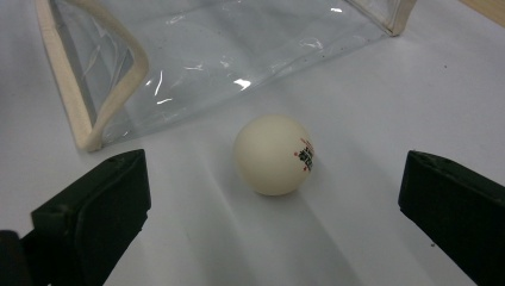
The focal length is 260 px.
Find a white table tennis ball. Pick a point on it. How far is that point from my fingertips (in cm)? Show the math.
Where the fingertips would meet: at (272, 157), depth ≈ 11.2 cm
White table tennis ball: at (273, 155), depth ≈ 11.2 cm
Ahead = object depth − fingertip depth = 11.2 − 11.2 = 0.0 cm
Right of the fingertips ≈ 0.0 cm
Down from the fingertips ≈ -0.1 cm
Distance = √(ahead² + right² + down²) = √(0.0² + 0.0² + (-0.1)²) = 0.1 cm
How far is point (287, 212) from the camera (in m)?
0.132
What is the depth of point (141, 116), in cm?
16.3
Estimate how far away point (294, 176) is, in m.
0.114
